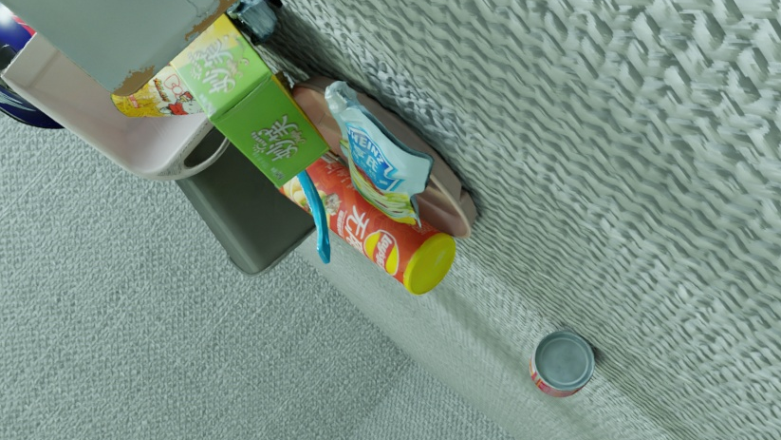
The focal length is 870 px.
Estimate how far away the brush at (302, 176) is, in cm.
90.3
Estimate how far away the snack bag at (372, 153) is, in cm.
75.6
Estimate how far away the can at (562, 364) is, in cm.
99.4
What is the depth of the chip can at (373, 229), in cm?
94.6
